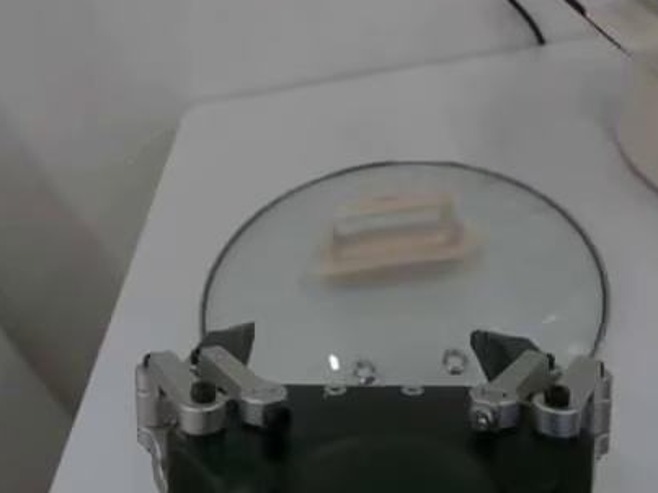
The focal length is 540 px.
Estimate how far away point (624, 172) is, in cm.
44.9
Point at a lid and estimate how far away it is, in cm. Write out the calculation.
Pixel: (407, 255)
Edges: (211, 273), (603, 273)
Size in pixels = 603 - 211 = 392 px
Real size ≈ 28.5 cm
Depth = focal length * real size / size in pixels = 540 * 28.5 / 392 = 39.3 cm
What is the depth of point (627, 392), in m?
0.30
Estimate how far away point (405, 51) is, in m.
0.66
